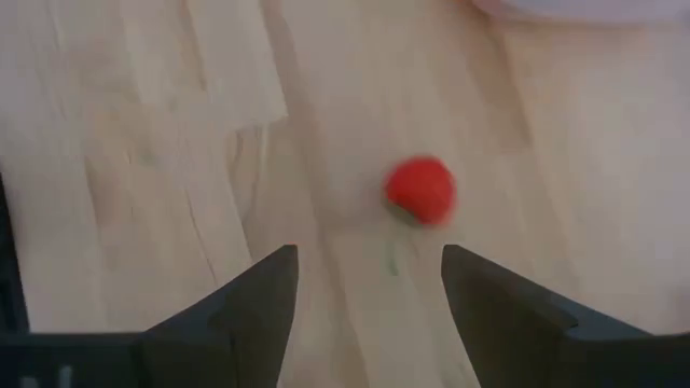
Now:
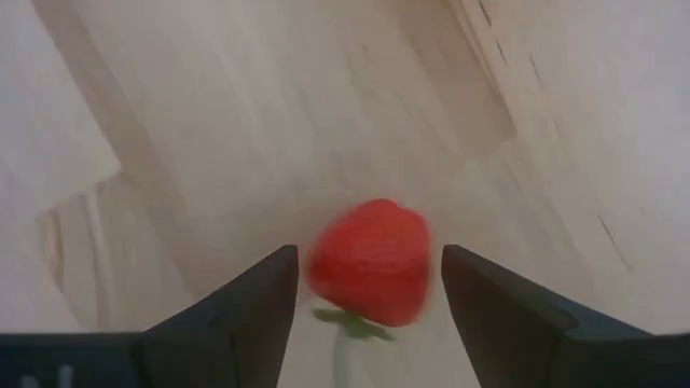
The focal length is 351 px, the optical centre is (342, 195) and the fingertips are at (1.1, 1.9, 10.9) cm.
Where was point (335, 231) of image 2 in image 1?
[406, 169]
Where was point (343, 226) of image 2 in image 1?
[410, 168]
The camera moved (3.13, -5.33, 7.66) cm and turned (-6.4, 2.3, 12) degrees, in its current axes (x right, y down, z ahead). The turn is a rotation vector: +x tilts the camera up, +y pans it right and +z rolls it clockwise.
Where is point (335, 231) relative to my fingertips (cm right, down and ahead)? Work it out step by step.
Same point in image 1: (406, 169)
Lens distortion: small
Without the rotation = (406, 169) rotated by (6.4, -2.3, -12) degrees = (382, 118)
Disparity in y = 118 - 231 = -113 px
Pixels from centre = 118 - 195 = -77 px
Depth = (focal length · move down - pixels from centre · move ahead) / disparity = (351 · (-5.33) - (-77) · 7.66) / (-113) = (-1870.83 - (-589.82)) / (-113) = -1281.01 / (-113) = 11.3 cm
Right of the camera = (x - centre x) · depth / focal length = (335 - 342) · 11.3 / 351 = -0.2 cm
Down from the camera = (y - centre y) · depth / focal length = (231 - 195) · 11.3 / 351 = 1.2 cm
From the fingertips = (right, down, depth) - fingertips = (-0.2, 1.2, 11.3) - (1.1, 1.9, 10.9) = (-1.3, -0.7, 0.4) cm
Between the fingers? maybe
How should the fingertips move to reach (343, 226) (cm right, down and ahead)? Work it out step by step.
Same point in image 1: (410, 168)
Lens distortion: small
Without the rotation = (410, 168) rotated by (6.4, -2.3, -12) degrees = (385, 116)
Disparity in y = 116 - 226 = -110 px
Pixels from centre = 116 - 195 = -79 px
Depth = (focal length · move down - pixels from centre · move ahead) / disparity = (351 · (-5.33) - (-79) · 7.66) / (-110) = (-1870.83 - (-605.14)) / (-110) = -1265.69 / (-110) = 11.5 cm
Right of the camera = (x - centre x) · depth / focal length = (343 - 342) · 11.5 / 351 = 0.0 cm
Down from the camera = (y - centre y) · depth / focal length = (226 - 195) · 11.5 / 351 = 1.0 cm
From the fingertips = (right, down, depth) - fingertips = (0.0, 1.0, 11.5) - (1.1, 1.9, 10.9) = (-1.1, -0.9, 0.6) cm
Between the fingers? maybe
